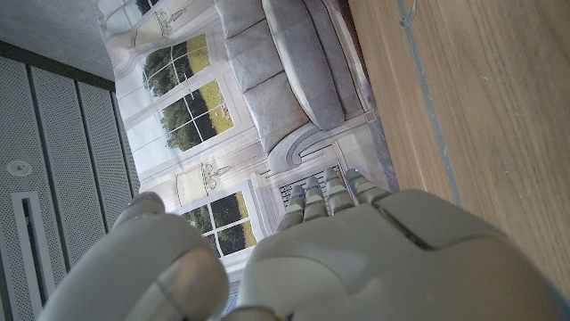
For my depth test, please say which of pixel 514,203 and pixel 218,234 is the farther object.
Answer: pixel 218,234
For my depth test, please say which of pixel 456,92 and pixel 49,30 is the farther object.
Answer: pixel 49,30
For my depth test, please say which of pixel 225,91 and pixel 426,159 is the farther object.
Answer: pixel 225,91
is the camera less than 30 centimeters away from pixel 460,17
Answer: Yes
